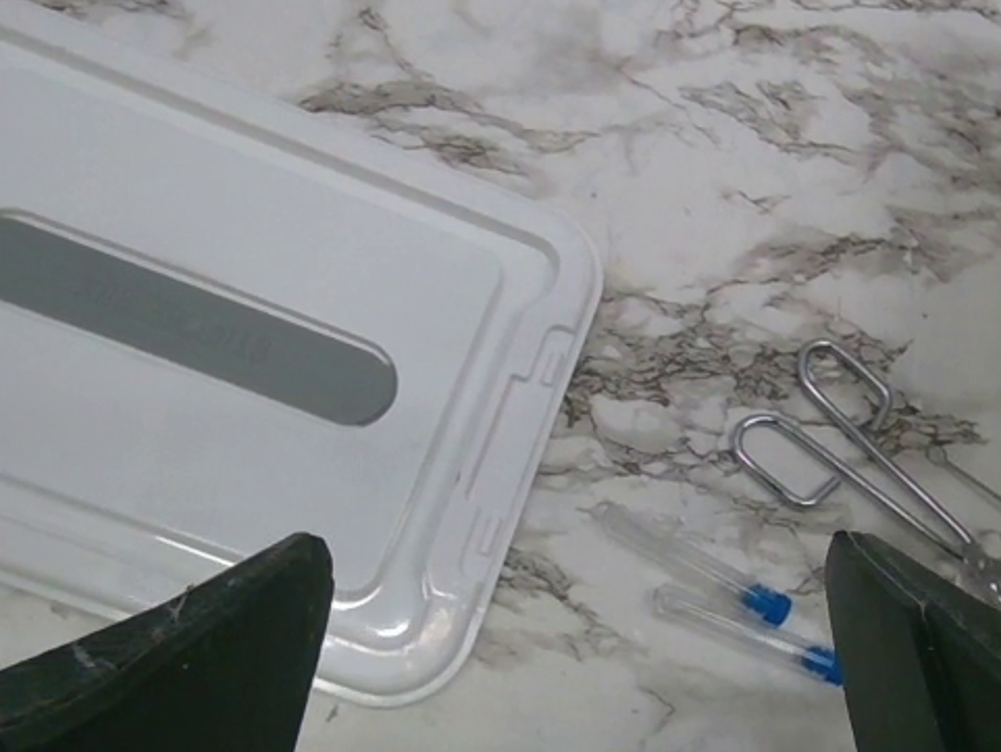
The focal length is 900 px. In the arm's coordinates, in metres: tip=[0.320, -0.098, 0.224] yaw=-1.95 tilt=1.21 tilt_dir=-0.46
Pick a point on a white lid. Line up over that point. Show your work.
White lid: at (148, 330)
Going straight down, the gripper lands at: (484, 666)
Error right in the picture ≈ -0.131 m
Error up in the picture ≈ 0.119 m
Picture right, in the arm's axes = (cos(yaw), sin(yaw)) = (cos(-1.95), sin(-1.95)) = (-0.370, -0.929)
Picture up, in the arm's axes = (-sin(yaw), cos(yaw)) = (0.929, -0.370)
Move = error right × picture right + error up × picture up = -0.131 × (-0.370, -0.929) + 0.119 × (0.929, -0.370) = (0.159, 0.078) m
Target = tip + move = (0.320, -0.098) + (0.159, 0.078) = (0.479, -0.020) m
Length of the move = √(0.159² + 0.078²) = 0.177 m
Lined up before the move (within 0.02 m)? 0.177 ≥ 0.02, so no
